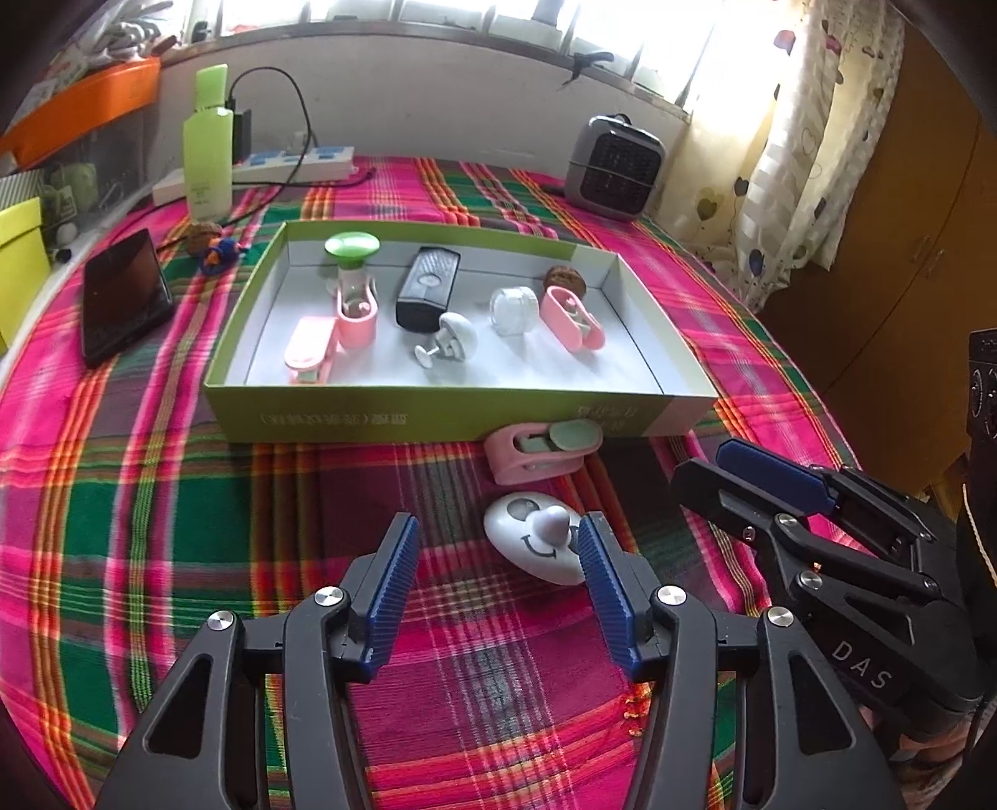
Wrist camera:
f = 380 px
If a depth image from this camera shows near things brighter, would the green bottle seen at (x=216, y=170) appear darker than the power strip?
no
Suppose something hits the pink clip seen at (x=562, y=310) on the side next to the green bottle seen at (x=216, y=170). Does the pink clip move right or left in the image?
right
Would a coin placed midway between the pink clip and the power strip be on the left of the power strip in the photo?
no
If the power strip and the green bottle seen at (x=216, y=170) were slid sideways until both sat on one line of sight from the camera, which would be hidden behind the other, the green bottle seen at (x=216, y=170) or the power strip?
the power strip
